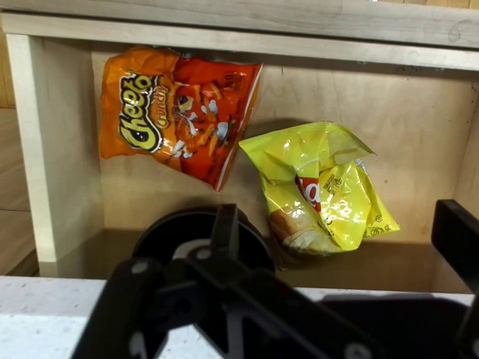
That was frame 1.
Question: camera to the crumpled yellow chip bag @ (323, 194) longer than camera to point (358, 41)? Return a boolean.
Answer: true

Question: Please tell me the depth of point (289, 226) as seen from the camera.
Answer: 34.4 cm

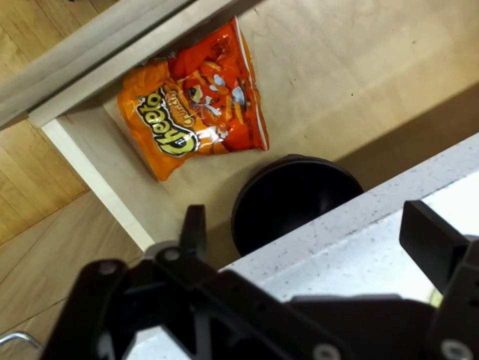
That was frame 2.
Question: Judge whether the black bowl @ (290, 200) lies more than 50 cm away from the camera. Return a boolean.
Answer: false

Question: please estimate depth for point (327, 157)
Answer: 36.2 cm

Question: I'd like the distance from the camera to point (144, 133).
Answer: 31.2 cm

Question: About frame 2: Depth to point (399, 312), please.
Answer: 9.2 cm

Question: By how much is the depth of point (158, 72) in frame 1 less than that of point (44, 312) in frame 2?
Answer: 17.6 cm

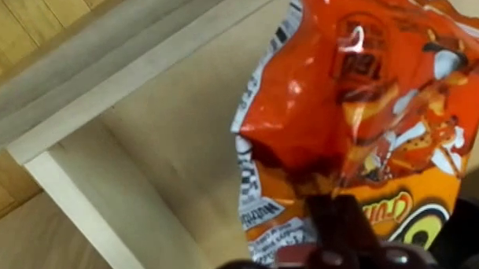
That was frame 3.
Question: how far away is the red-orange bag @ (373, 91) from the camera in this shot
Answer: 14.9 cm

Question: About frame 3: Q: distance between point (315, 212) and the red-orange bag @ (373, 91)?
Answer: 3.5 cm

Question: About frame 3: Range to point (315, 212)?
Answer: 15.4 cm

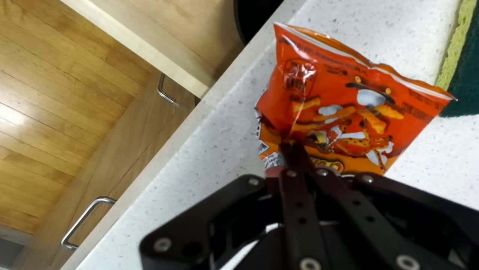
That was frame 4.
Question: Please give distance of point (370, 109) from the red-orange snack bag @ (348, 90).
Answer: 1.7 cm

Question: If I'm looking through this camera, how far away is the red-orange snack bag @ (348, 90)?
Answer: 14.2 cm

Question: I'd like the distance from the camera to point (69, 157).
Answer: 111.7 cm

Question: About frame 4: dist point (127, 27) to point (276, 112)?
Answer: 14.2 cm

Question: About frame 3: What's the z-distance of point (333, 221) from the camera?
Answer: 14.8 cm

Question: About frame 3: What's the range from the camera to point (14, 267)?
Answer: 76.2 cm

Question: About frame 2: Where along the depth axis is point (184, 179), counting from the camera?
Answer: 36.4 cm

